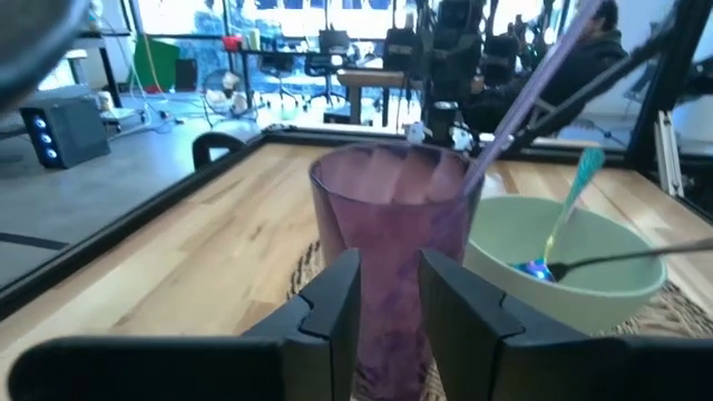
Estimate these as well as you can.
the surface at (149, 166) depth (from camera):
3.35 metres
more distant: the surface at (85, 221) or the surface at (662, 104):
the surface at (85, 221)
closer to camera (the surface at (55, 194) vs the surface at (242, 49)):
the surface at (55, 194)
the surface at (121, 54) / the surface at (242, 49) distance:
1.59 metres
